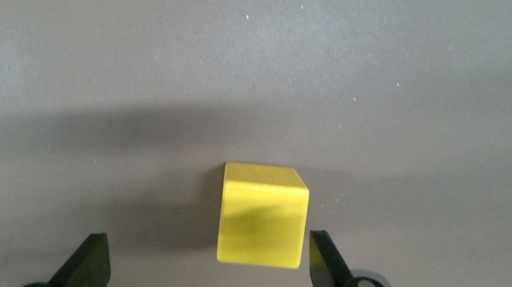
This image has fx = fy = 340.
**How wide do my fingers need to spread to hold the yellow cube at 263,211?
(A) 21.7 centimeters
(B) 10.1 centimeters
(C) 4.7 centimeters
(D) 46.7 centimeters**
(C)

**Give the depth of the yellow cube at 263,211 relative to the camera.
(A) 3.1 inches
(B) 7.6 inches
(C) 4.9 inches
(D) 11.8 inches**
(B)

